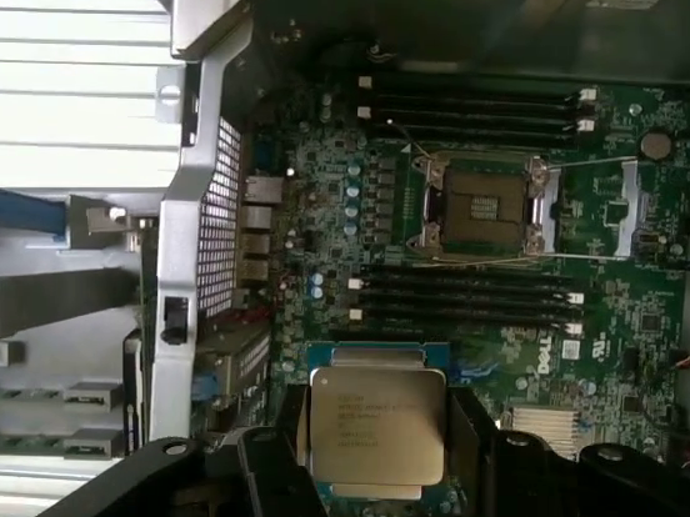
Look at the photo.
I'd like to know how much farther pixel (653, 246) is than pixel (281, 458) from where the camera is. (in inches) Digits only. 9.9
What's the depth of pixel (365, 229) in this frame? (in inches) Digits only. 13.8
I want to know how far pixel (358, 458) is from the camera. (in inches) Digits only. 5.4
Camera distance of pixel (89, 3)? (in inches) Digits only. 14.6
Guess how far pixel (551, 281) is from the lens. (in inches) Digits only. 13.6
